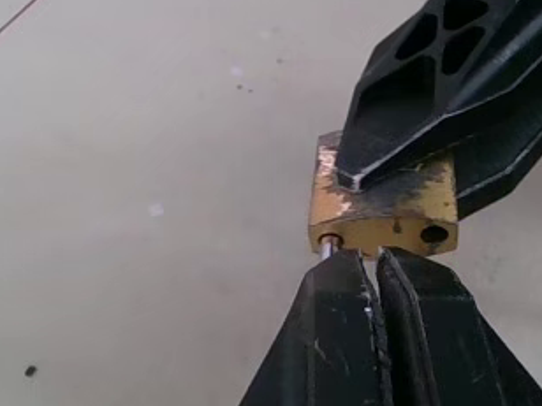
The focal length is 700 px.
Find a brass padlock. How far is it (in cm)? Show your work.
Location: (377, 208)
Edges: (313, 192), (455, 198)
Span in the image = √((455 - 313)² + (198 - 192)²) = 142 px
Real span ≈ 2.4 cm
Distance = focal length · real span / span in the image = 700 · 2.4 / 142 = 11.8 cm
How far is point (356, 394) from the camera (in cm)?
6.5
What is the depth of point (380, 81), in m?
0.126
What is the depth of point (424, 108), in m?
0.120
